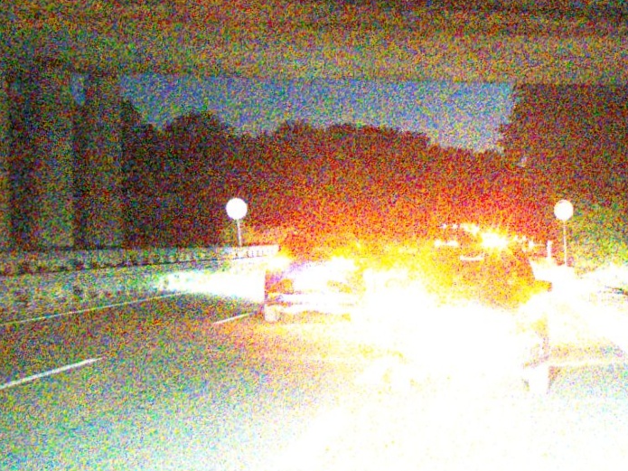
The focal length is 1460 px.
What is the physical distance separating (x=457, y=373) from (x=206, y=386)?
3447 millimetres

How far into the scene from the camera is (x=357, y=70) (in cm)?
3989

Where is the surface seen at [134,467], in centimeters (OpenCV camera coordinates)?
(-123, 153, 1034)

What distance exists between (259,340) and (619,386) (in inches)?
349

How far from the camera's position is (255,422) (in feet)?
41.5

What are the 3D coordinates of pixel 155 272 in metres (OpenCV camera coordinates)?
(-4.25, 0.96, 40.65)

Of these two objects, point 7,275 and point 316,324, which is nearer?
point 316,324

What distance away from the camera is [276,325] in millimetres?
27167

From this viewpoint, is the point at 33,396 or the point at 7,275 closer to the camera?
the point at 33,396

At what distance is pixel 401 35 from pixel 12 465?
1946 cm

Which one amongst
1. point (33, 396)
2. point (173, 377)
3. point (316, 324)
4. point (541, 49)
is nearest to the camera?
point (33, 396)

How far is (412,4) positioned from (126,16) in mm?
5270

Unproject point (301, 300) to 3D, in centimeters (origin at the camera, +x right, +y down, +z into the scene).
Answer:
(-21, 109, 2604)

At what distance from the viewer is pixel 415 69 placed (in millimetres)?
38652

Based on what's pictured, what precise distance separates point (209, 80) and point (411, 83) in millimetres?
6199

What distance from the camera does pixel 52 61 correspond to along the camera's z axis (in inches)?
1478

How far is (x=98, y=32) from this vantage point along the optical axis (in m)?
29.0

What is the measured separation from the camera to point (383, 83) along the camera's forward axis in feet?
148

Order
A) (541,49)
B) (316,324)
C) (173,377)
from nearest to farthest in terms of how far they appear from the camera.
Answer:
(173,377)
(316,324)
(541,49)

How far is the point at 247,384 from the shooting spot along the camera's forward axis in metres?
16.2

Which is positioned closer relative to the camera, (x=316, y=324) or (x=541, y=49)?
(x=316, y=324)

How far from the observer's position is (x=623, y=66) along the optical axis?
3727cm

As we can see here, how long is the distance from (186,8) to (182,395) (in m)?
13.0
